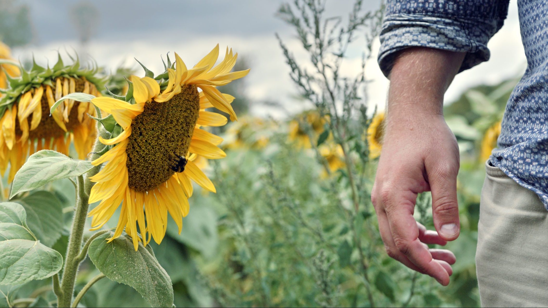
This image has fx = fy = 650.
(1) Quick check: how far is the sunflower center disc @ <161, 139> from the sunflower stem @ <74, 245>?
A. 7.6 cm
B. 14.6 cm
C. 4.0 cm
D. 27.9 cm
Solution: B. 14.6 cm
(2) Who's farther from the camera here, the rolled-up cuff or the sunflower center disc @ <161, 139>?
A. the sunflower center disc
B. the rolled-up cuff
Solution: B. the rolled-up cuff
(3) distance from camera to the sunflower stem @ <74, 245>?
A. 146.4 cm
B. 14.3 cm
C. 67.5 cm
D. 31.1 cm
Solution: C. 67.5 cm
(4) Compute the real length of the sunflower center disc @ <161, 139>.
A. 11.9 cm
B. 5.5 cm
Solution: A. 11.9 cm
